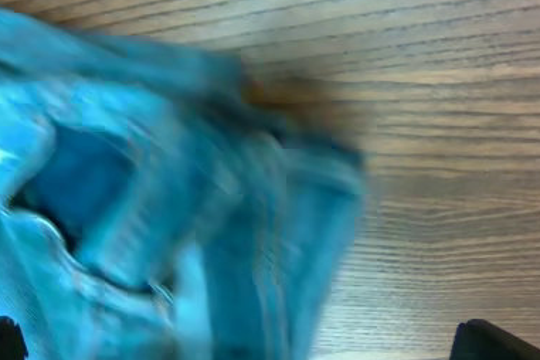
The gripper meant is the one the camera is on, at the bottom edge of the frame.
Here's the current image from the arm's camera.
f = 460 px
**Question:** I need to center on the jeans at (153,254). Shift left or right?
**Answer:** left

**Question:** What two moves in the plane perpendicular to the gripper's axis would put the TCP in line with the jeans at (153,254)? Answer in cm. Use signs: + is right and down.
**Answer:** -4.4, 6.6

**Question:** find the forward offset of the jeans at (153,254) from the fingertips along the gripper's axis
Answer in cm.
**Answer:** 12.8

